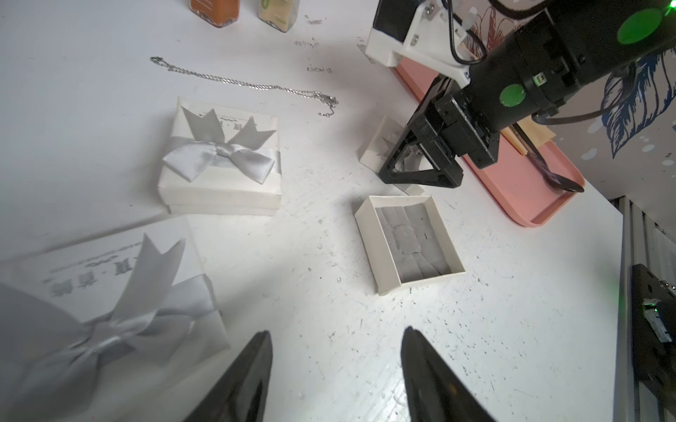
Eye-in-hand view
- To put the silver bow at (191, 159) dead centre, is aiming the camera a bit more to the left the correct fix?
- yes
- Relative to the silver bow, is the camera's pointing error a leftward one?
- no
